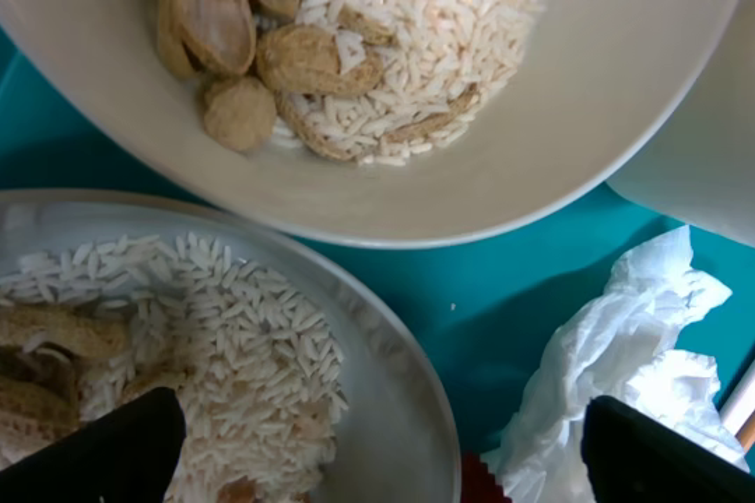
> wrist cam says up or down from the gripper axis for the white bowl located at (621, 50)? Format: JSON
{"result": "up"}
> How far away along the pointing direction is the white bowl located at (621, 50) from the gripper fingertips in m? Format: JSON
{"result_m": 0.027}
> My fingers vs the white bowl located at (621, 50): how far apart, left to right in m? Format: JSON Positive means left.
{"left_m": -0.048}
